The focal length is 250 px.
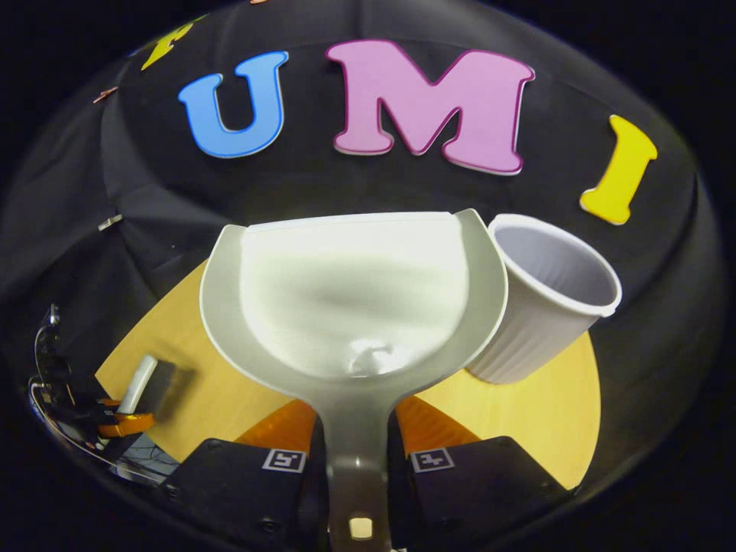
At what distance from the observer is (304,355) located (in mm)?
145

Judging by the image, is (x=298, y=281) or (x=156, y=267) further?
(x=156, y=267)

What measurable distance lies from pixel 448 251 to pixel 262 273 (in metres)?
0.138

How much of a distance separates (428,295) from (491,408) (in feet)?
0.829

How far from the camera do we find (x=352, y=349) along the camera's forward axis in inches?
5.82

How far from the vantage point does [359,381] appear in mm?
134

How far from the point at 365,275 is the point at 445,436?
0.123 meters

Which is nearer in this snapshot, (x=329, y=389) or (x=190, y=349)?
(x=329, y=389)

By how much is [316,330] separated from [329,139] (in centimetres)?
32.4

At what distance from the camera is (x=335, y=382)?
0.432 feet

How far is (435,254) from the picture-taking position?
17.1 cm

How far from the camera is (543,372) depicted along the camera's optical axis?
0.294m

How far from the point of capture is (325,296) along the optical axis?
163mm

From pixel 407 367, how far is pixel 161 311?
0.548 metres

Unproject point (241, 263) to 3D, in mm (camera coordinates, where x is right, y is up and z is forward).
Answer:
(-97, 12, 171)

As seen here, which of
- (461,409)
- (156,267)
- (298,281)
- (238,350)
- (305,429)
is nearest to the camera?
(305,429)

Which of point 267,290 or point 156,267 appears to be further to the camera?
point 156,267

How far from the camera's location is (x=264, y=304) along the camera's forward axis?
16.1cm

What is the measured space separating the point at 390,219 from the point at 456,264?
62 mm

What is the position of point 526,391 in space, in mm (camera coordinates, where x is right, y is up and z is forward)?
(241, -193, 273)

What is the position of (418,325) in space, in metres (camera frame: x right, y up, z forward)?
(0.033, -0.036, 0.153)

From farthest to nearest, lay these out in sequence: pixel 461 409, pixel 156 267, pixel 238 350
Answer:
pixel 156 267
pixel 461 409
pixel 238 350

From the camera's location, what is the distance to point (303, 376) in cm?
13.4
